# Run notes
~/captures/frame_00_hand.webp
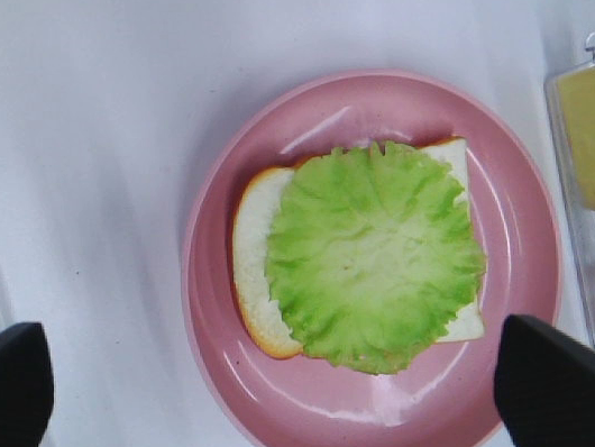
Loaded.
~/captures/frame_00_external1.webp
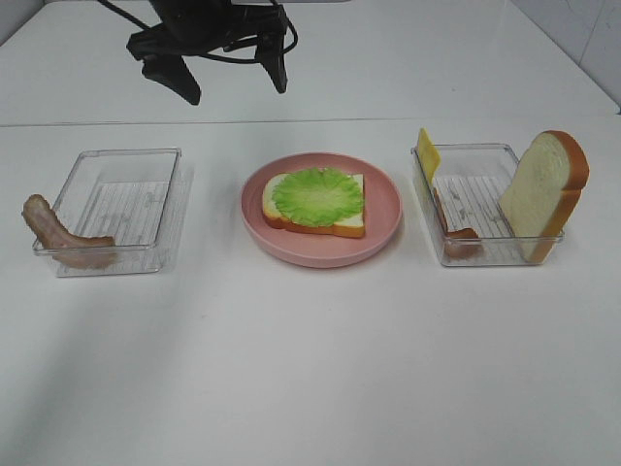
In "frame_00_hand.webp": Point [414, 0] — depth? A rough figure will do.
Point [414, 0] sits 31 centimeters from the camera.
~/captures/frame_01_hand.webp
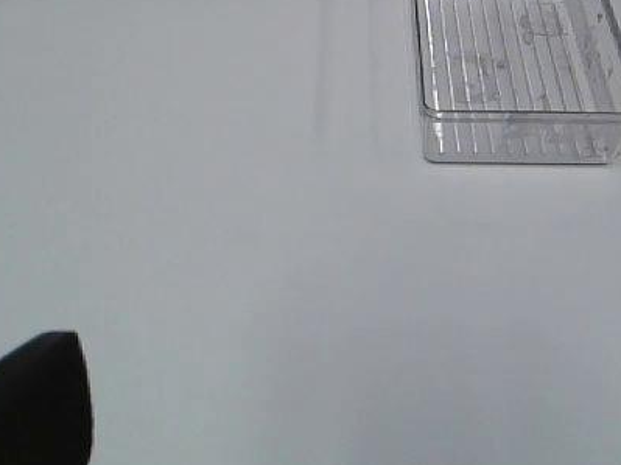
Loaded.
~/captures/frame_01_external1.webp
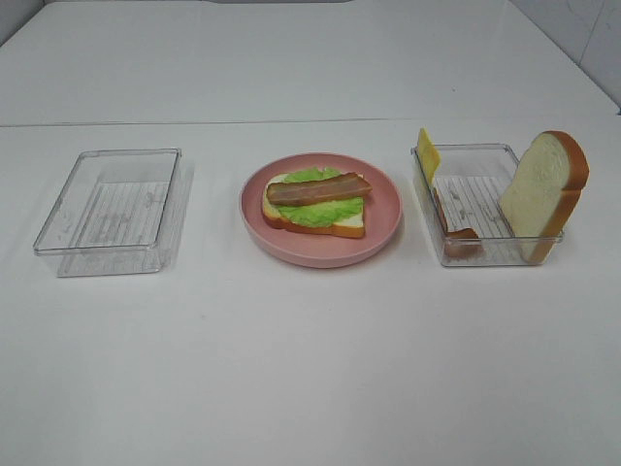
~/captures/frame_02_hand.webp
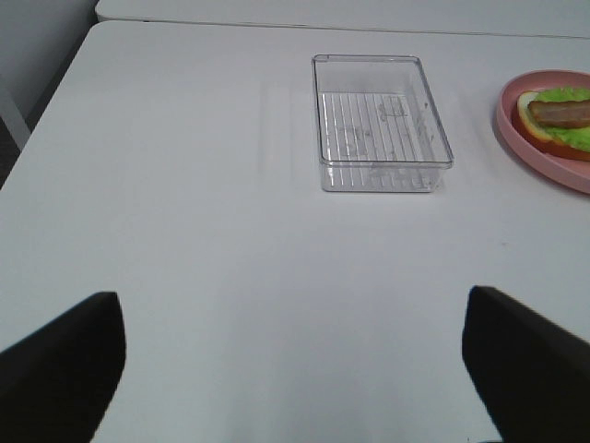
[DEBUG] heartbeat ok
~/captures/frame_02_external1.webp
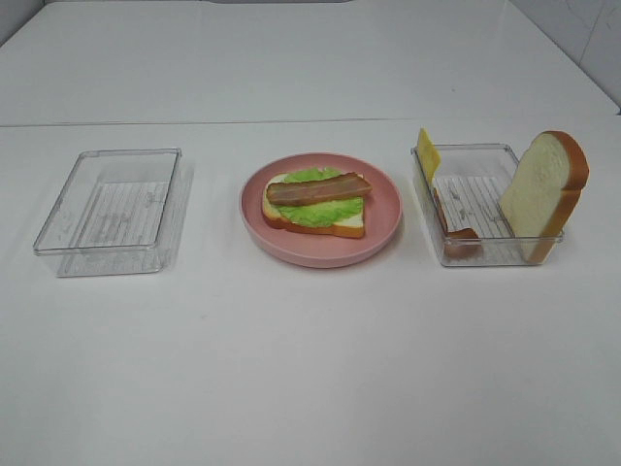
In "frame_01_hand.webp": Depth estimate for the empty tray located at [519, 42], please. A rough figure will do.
By my estimate, the empty tray located at [519, 42] is 54 centimeters from the camera.
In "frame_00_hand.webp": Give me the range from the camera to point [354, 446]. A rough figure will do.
Point [354, 446] is at a depth of 30 centimeters.
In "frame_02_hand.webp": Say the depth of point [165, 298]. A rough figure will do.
The distance from the camera to point [165, 298] comes out to 39 centimeters.
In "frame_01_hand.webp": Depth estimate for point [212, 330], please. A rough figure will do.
In camera coordinates, point [212, 330] has a depth of 41 centimeters.
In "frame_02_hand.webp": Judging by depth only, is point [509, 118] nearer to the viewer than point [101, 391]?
no
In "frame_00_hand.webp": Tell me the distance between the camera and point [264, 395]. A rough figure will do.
The z-distance from the camera to point [264, 395] is 29 centimeters.
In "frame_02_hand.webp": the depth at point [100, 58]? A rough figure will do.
Looking through the camera, point [100, 58] is about 62 centimeters away.
